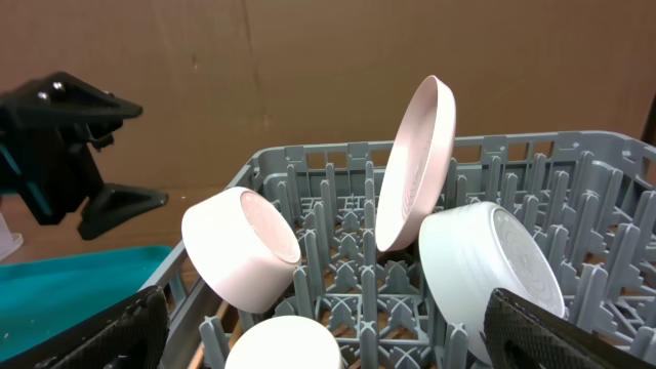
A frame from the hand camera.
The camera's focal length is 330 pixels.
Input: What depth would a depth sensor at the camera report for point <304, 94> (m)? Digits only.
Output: 0.565
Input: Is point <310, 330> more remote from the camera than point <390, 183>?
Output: No.
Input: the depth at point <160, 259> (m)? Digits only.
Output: 0.437
